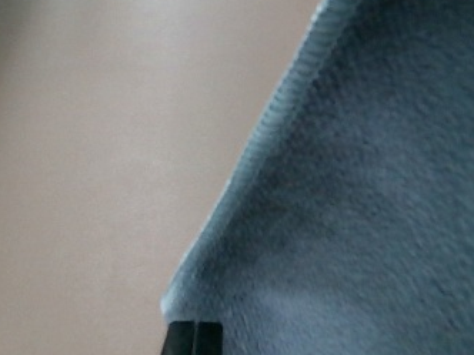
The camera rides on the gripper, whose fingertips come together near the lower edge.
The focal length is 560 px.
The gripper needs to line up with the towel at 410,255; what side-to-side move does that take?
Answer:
right: 2.5 in
